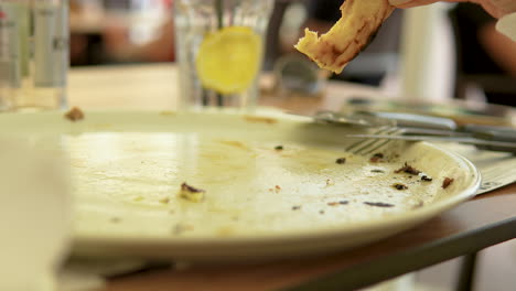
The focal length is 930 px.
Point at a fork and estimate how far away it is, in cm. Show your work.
Position in the image: (374, 142)
Opposite edges: (347, 151), (401, 128)
Size in the image = sqrt((401 - 347)^2 + (151 - 128)^2) = 59 px
Real size: about 3.7 cm
Distance from the camera = focal length * real size / size in the image = 930 * 3.7 / 59 = 58.3 cm
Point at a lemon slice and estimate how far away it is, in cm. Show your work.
Position in the image: (229, 60)
Opposite edges: (206, 87), (251, 30)
Size in the image = sqrt((251 - 206)^2 + (87 - 30)^2) = 73 px
Real size: about 6.0 cm
Distance from the camera = focal length * real size / size in the image = 930 * 6.0 / 73 = 76.4 cm
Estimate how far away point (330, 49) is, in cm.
51.8
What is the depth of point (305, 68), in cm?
94.7
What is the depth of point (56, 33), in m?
0.724
